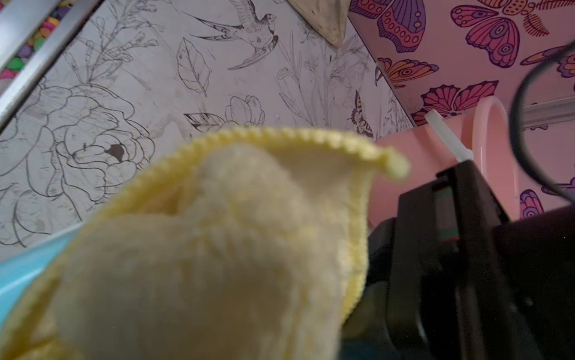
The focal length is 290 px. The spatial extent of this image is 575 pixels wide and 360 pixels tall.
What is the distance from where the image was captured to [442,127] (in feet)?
1.505

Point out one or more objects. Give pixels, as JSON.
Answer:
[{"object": "soft pale yellow cloth", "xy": [215, 273]}]

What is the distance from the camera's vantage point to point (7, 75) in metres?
0.189

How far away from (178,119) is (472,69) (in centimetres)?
66.1

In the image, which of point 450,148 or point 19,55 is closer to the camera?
point 19,55

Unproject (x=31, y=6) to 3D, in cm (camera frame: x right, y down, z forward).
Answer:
(-20.3, -12.8, 20.4)

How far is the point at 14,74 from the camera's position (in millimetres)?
192

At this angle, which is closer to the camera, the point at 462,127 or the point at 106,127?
the point at 106,127

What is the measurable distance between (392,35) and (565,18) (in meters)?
0.264

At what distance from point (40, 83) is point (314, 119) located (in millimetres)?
353

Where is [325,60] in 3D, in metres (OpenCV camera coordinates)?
(0.059, -0.184, 0.504)

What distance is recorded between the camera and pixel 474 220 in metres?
0.102

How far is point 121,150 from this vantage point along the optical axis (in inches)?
9.64

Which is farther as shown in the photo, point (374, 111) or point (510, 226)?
point (374, 111)

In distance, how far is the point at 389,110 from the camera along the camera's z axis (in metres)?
0.666

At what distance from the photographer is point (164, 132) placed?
278 mm

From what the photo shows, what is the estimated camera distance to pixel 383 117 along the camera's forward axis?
64.2 cm

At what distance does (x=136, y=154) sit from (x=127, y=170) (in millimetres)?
17
